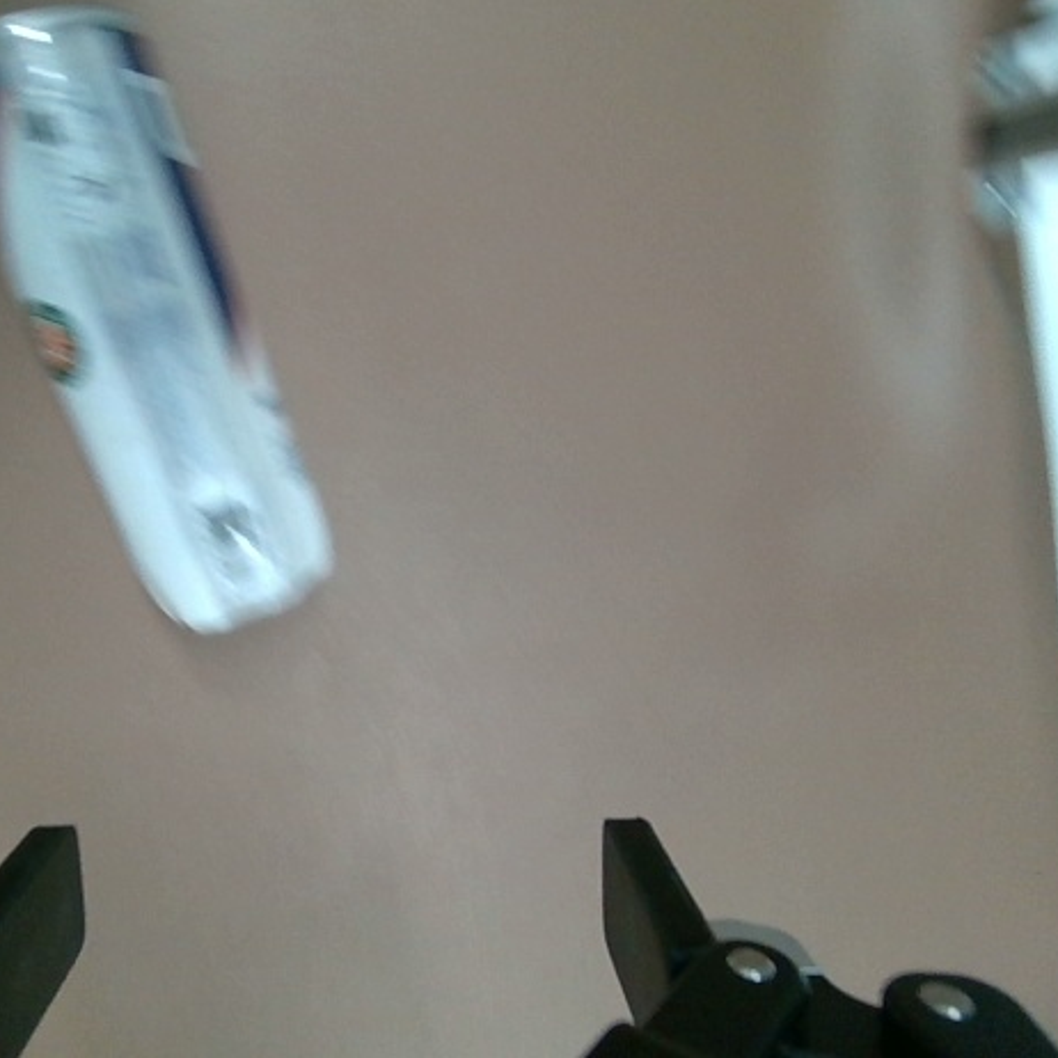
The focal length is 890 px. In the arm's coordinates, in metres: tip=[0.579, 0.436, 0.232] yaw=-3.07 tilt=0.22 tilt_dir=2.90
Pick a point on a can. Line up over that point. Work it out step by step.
Can: pixel (53, 95)
Where the gripper would land: (267, 577)
Offset right in the picture ~ -0.065 m
Offset up in the picture ~ 0.171 m
Picture right, in the arm's axes = (cos(yaw), sin(yaw)) = (cos(-3.07), sin(-3.07)) = (-0.997, -0.072)
Picture up, in the arm's axes = (-sin(yaw), cos(yaw)) = (0.072, -0.997)
Move = offset right * picture right + offset up * picture up = -0.065 * (-0.997, -0.072) + 0.171 * (0.072, -0.997) = (0.077, -0.166) m
Goal = tip + move = (0.579, 0.436) + (0.077, -0.166) = (0.656, 0.270) m
Distance to move = sqrt(0.077**2 + (-0.166)**2) = 0.183 m
Lined up already (within 0.02 m)? 0.183 >= 0.02, so no
